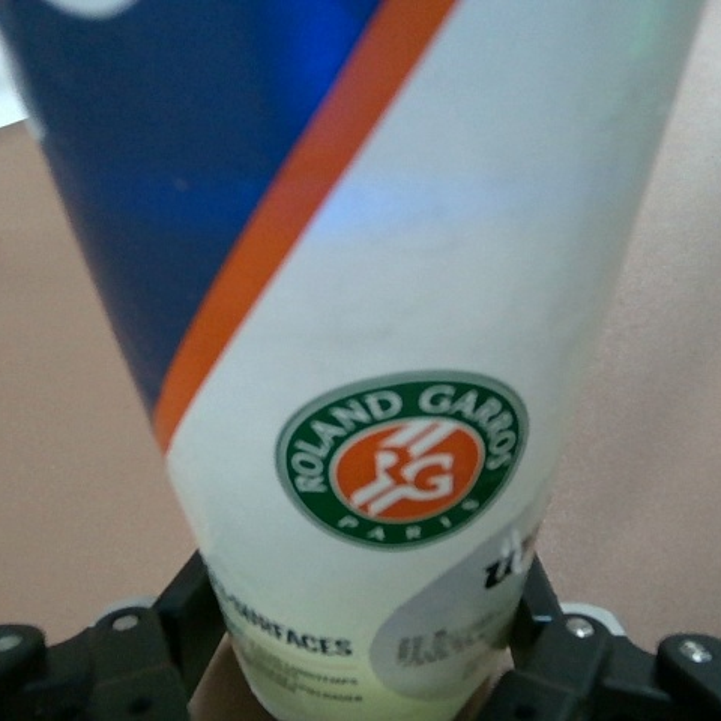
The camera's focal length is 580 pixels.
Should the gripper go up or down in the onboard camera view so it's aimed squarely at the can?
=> Up
